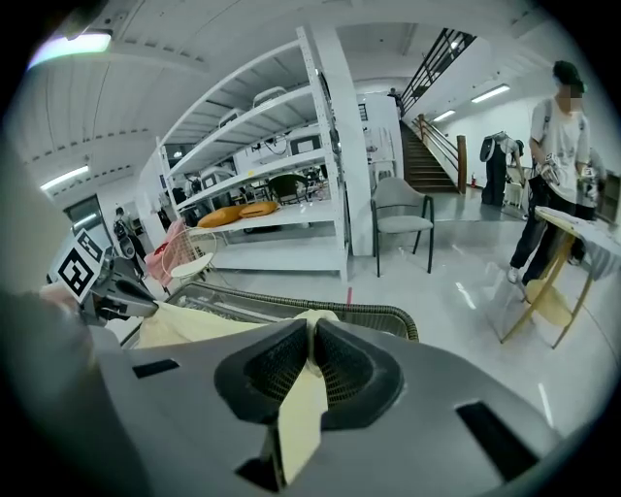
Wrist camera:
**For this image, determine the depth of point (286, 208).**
About 1371 millimeters.

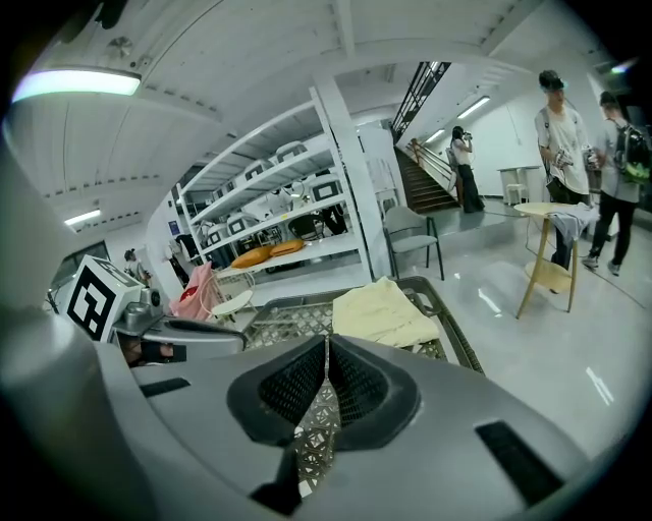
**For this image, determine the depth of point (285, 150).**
About 1178 millimeters.

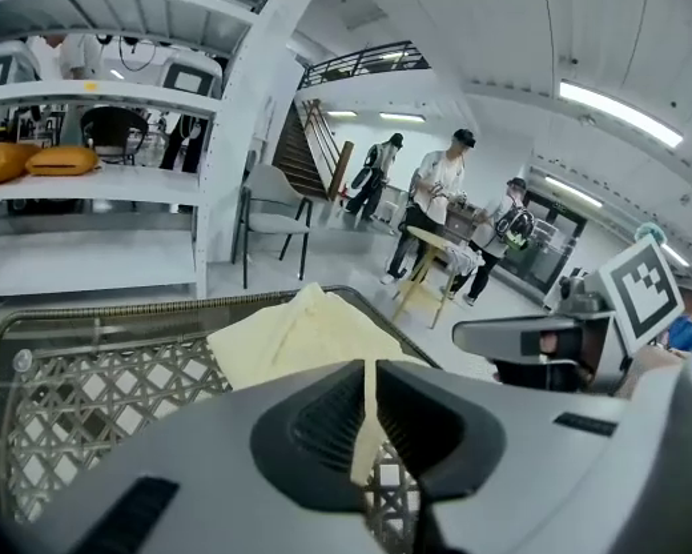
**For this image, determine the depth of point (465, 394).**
About 63 millimeters.

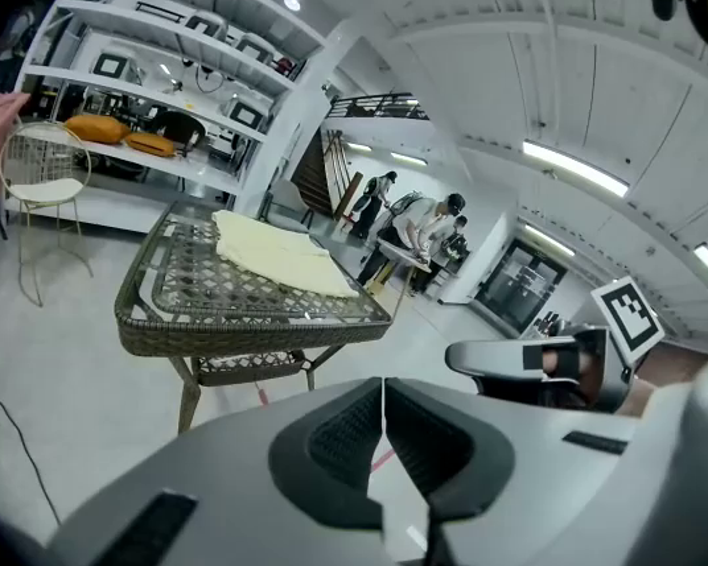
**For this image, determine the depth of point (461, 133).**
About 2571 millimeters.

